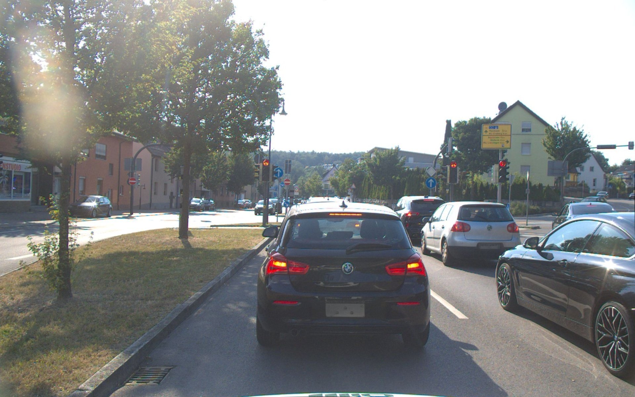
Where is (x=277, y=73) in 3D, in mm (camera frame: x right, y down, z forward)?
(-1422, -3692, 17029)

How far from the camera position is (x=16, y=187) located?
3651 centimetres

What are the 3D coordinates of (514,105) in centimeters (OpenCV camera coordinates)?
(2485, -1111, 6937)

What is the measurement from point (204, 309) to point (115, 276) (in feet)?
9.53

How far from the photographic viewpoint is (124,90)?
647 centimetres

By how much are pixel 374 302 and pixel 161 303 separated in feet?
10.6

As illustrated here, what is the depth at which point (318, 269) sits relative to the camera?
15.9 ft

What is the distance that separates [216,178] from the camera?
76.4m

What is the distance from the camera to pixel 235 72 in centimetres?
1712

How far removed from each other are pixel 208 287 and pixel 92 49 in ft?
12.0

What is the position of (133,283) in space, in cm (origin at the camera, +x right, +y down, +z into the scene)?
(-299, 133, 842)

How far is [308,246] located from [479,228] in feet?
26.1

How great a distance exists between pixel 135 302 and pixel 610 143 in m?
54.4

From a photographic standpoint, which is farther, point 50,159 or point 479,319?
point 50,159

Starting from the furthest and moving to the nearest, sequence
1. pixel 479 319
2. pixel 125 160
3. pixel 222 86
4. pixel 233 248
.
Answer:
pixel 125 160 → pixel 222 86 → pixel 233 248 → pixel 479 319

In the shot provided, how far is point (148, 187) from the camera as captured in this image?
60.8 meters

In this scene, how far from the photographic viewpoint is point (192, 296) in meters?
7.59

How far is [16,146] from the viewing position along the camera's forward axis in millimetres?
34473

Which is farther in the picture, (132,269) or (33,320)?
(132,269)

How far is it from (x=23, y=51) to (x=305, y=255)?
4805 millimetres

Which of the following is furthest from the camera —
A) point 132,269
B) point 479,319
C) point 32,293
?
point 132,269

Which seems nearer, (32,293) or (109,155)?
(32,293)

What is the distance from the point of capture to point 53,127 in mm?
6892
